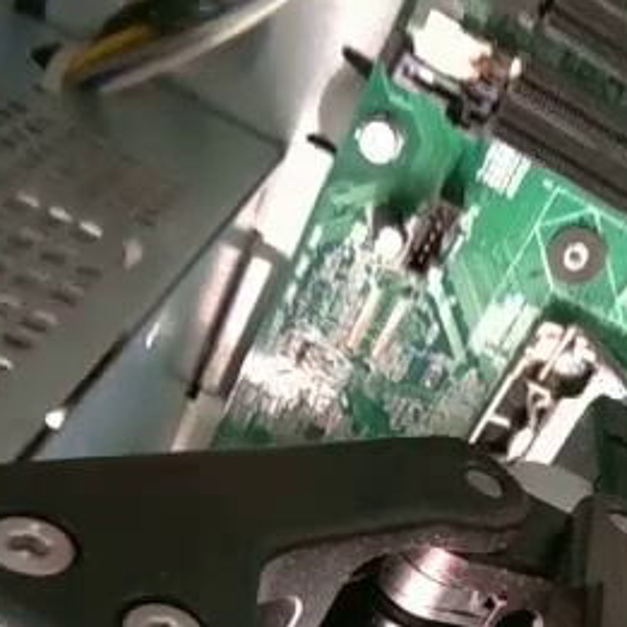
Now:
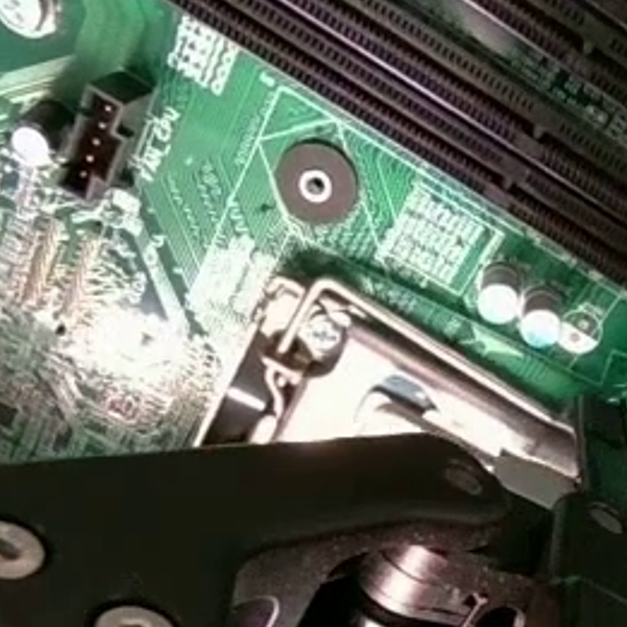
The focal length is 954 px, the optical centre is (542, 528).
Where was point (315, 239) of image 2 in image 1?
[570, 294]
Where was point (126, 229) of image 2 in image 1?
[429, 292]
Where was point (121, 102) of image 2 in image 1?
[456, 209]
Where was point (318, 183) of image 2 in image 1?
[576, 255]
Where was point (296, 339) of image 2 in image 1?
[552, 368]
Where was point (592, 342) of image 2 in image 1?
out of view
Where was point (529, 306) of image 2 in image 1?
out of view
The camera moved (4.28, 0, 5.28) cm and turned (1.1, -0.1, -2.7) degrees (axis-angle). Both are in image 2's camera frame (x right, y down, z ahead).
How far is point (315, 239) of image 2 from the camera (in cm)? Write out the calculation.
Match in image 1: (570, 294)
Lens distortion: small
With the camera's turn undone = (570, 294) rotated by (-1.1, 0.1, 2.7) degrees = (582, 315)
Disparity in x = 582 - 315 = 267 px
Pixels from centre = 582 - 542 = 40 px
Depth = (focal length * move right - pixels from centre * move ahead) / disparity = (954 * 4.28 - 40 * 5.28) / 267 = (4083.12 - 211.2) / 267 = 3871.92 / 267 = 14.5 cm
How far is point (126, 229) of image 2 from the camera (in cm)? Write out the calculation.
Match in image 1: (429, 292)
Lens distortion: small
With the camera's turn undone = (429, 292) rotated by (-1.1, 0.1, 2.7) degrees = (442, 306)
Disparity in x = 442 - 126 = 316 px
Pixels from centre = 442 - 542 = -100 px
Depth = (focal length * move right - pixels from centre * move ahead) / disparity = (954 * 4.28 - (-100) * 5.28) / 316 = (4083.12 - (-528)) / 316 = 4611.12 / 316 = 14.6 cm
